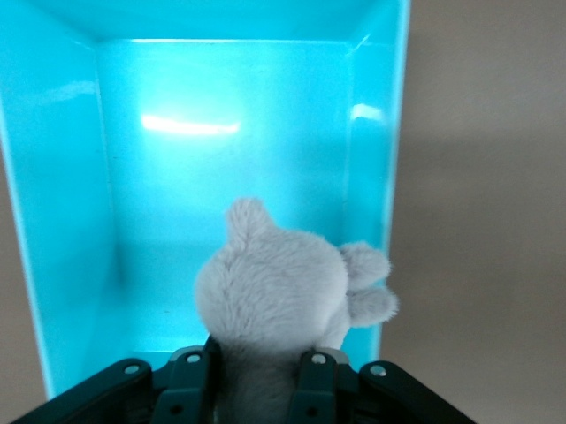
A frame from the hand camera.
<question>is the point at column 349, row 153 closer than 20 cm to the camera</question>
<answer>No.</answer>
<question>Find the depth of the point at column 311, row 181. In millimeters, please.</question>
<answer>Around 313 mm.</answer>
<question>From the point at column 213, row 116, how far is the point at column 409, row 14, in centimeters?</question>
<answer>Around 18.3 cm.</answer>
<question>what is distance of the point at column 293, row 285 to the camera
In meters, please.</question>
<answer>Around 0.131 m.</answer>
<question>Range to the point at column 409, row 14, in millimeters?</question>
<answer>Around 279 mm.</answer>
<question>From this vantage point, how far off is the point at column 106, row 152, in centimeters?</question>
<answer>Around 30.6 cm.</answer>
